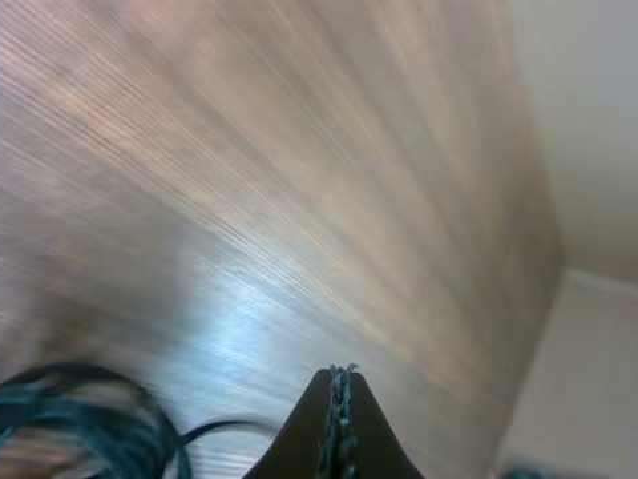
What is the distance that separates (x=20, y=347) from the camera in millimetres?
205

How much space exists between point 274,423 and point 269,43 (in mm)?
276

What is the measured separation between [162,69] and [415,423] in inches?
18.97

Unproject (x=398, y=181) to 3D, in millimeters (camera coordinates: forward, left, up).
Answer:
(394, -73, 53)

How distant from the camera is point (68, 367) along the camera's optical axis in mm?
222

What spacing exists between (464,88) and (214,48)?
296 mm

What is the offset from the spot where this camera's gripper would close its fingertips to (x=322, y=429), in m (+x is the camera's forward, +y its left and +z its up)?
(-0.027, 0.004, 0.004)

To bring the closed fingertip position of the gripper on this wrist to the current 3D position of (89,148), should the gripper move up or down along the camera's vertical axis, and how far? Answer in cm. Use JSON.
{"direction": "up", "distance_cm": 7.7}

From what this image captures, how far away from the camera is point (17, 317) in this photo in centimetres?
20.1

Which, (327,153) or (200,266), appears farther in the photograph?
(327,153)

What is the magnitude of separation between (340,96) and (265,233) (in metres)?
0.116

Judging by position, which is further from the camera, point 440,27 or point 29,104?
point 440,27

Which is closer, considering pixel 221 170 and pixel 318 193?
pixel 221 170

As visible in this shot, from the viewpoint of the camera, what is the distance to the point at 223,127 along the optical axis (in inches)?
10.04

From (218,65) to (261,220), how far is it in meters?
0.097

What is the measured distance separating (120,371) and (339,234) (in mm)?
183

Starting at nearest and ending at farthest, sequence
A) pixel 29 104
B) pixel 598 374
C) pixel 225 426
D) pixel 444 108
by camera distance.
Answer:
pixel 29 104, pixel 225 426, pixel 444 108, pixel 598 374

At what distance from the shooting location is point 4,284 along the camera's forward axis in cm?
19.5

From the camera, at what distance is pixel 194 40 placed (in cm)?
23.2

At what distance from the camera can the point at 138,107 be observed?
8.63 inches

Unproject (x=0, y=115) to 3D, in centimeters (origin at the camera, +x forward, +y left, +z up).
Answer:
(18.2, 13.0, 5.1)

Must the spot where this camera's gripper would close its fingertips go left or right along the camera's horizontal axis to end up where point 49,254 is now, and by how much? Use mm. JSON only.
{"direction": "left", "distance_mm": 129}

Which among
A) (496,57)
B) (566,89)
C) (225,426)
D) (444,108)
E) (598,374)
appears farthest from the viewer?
(598,374)

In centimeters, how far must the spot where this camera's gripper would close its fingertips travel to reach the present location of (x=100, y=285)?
17.3

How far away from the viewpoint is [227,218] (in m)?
0.271

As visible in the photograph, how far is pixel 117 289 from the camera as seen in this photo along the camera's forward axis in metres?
0.231

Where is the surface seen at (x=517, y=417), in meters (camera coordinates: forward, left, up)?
(0.846, -0.403, -0.360)
